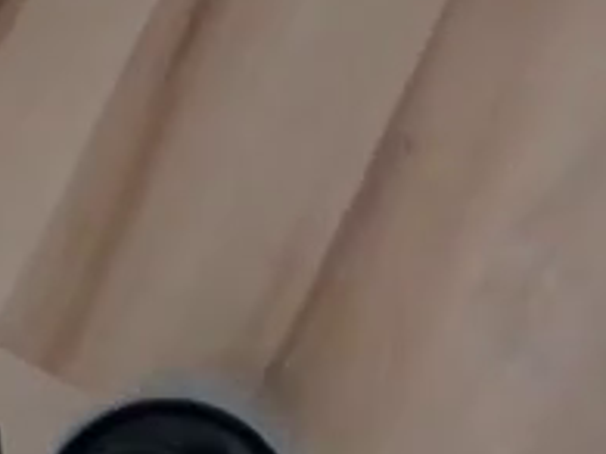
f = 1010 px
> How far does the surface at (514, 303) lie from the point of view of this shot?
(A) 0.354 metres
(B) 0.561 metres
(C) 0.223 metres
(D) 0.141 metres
A
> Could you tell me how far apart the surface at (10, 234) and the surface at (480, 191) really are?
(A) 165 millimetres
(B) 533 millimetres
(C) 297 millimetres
A
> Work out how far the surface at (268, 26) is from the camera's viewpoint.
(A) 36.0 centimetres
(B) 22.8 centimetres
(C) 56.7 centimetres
A
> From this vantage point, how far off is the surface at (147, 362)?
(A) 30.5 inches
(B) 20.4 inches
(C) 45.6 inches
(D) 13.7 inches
D
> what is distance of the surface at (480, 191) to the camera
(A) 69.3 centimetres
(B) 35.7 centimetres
B
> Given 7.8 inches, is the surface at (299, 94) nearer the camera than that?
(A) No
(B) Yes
A
